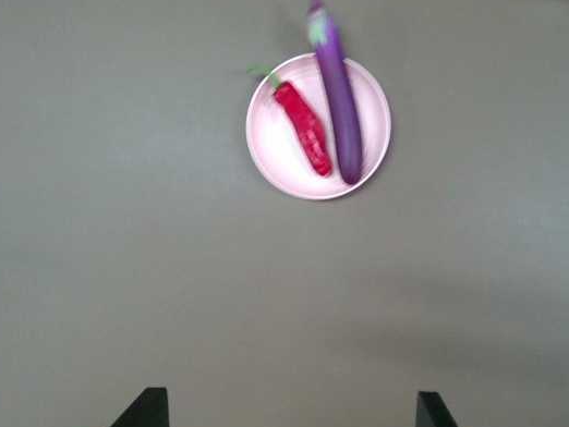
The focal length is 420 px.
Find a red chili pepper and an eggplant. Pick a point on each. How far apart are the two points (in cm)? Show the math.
Red chili pepper: at (305, 121), depth ≈ 57.7 cm
Eggplant: at (322, 31), depth ≈ 52.9 cm
Offset across the image ≈ 10.2 cm
Depth offset = 57.7 - 52.9 = 4.8 cm
Straight-line distance = sqrt(offset across the image^2 + depth offset^2) = sqrt(10.2^2 + 4.8^2) = 11.3 cm
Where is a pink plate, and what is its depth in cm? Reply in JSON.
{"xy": [278, 156], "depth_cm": 61.1}
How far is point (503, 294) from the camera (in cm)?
63.0
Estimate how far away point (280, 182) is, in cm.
60.5
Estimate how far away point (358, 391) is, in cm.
65.2
